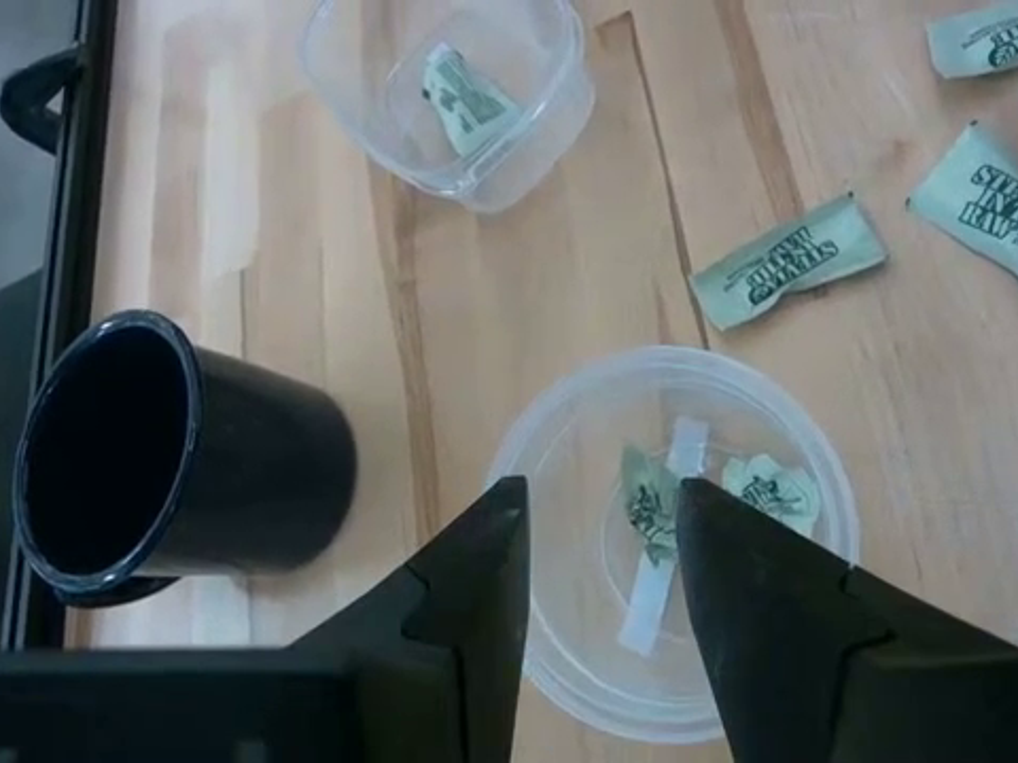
Q: Is the black cup at pixel x=185, y=465 small enough across to fit between gripper fingers set to 22 centimeters?
a. Yes
b. No
A: a
Q: Holding the camera still, in which sideways direction must the black cup at pixel x=185, y=465 be moved to be centred in the image?
a. right
b. left
A: a
